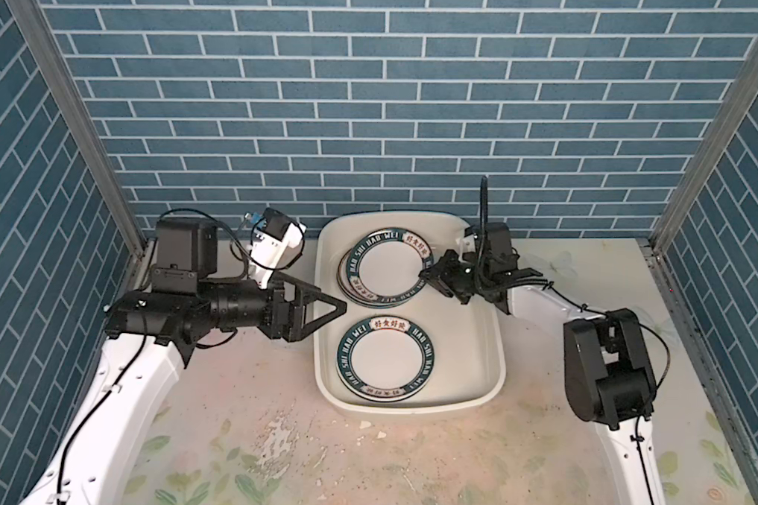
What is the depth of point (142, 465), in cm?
90.5
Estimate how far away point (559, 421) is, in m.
0.96
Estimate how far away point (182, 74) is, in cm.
96.3
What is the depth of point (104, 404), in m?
0.47
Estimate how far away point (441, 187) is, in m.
1.16
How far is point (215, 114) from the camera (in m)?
1.03
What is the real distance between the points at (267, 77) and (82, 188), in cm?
43.0
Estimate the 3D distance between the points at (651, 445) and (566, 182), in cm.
63.4
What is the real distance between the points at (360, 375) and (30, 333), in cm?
54.3
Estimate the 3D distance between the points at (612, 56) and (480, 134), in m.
0.26
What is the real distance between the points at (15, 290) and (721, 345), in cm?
125.5
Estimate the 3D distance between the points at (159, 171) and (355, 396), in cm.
61.9
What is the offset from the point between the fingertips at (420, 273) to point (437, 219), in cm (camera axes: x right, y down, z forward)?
4.0, -11.6, 4.9
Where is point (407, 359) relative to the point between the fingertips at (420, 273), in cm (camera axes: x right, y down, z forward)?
-3.2, 16.2, -8.8
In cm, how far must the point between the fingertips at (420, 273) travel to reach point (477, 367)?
22.0
